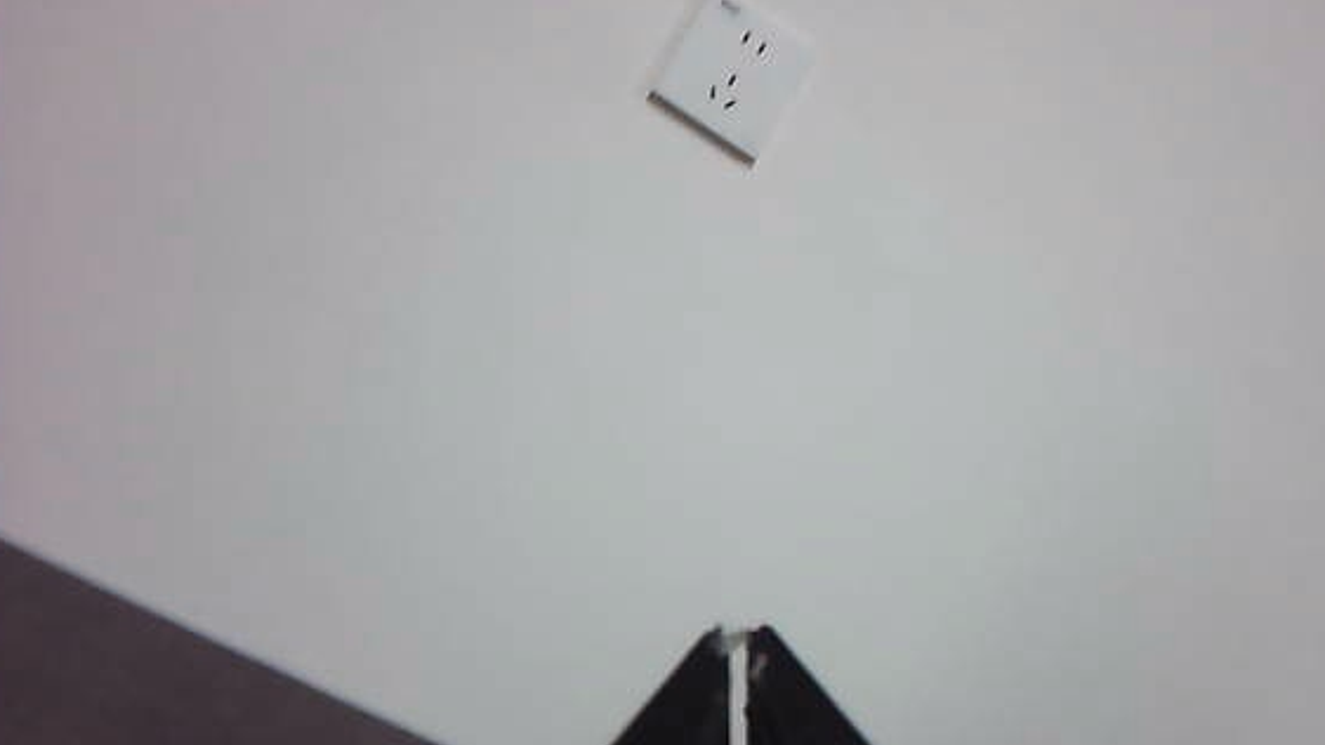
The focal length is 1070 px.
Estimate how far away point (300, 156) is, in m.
0.696
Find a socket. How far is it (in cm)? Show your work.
Location: (734, 69)
Opposite edges: (670, 39), (785, 108)
Apparent size = √((785 - 670)² + (108 - 39)²) = 134 px
Actual size ≈ 9.0 cm
Distance = focal length · actual size / apparent size = 1070 · 9.0 / 134 = 71.9 cm
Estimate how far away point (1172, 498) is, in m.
0.823
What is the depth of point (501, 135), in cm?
71.7
